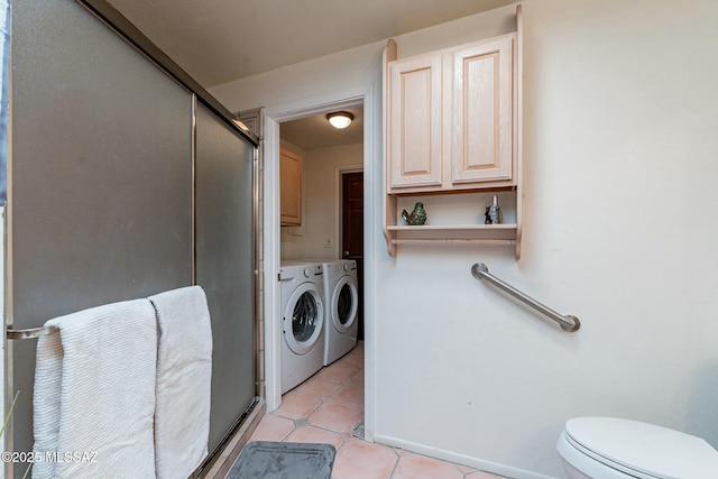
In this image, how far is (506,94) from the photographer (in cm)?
125

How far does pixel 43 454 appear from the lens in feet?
2.11

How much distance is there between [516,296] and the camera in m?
1.34

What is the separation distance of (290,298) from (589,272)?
1760mm

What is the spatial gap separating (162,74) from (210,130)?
13.2 inches

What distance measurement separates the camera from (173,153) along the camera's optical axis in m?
1.14

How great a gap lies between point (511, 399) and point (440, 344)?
0.39m

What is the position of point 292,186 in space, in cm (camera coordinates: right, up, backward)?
(-67, 53, -288)

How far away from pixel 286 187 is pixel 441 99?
180 centimetres

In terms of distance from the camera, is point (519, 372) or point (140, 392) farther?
point (519, 372)

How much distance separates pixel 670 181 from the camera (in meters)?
1.17

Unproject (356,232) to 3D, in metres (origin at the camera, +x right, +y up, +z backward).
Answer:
(-0.03, 0.08, -3.46)

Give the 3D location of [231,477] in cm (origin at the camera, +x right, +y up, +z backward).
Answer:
(-61, -113, -136)

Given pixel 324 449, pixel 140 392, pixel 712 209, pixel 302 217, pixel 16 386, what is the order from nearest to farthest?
pixel 16 386 < pixel 140 392 < pixel 712 209 < pixel 324 449 < pixel 302 217

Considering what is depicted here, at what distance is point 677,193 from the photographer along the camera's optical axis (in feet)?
3.80

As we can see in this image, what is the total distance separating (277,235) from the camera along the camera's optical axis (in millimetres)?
1958

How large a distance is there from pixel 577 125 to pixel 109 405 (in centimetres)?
194

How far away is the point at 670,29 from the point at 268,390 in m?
2.76

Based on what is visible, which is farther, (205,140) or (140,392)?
(205,140)

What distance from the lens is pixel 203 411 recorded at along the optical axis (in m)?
1.13

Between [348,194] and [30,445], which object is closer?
[30,445]

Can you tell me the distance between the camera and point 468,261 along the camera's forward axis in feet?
4.78

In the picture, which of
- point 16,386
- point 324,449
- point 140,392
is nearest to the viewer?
point 16,386
